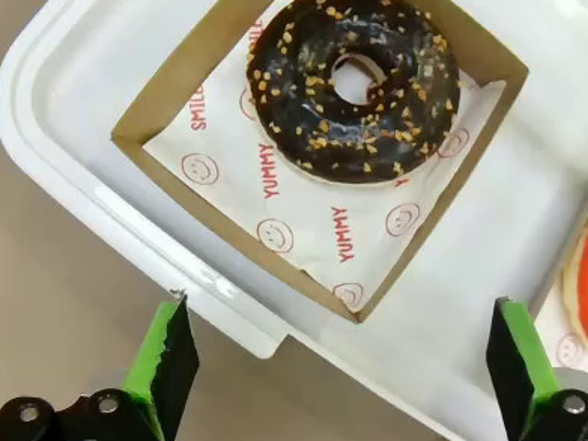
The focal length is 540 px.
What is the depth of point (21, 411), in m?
0.085
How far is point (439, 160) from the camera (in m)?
0.256
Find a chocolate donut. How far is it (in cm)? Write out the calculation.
Pixel: (375, 142)
Edge pixels: (295, 0), (414, 168)
Apparent size = √((414 − 295)² + (168 − 0)²) = 206 px
Real size ≈ 8.9 cm
Depth = focal length × real size ÷ apparent size = 540 × 8.9 ÷ 206 = 23.3 cm
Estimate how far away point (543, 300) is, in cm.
23.9
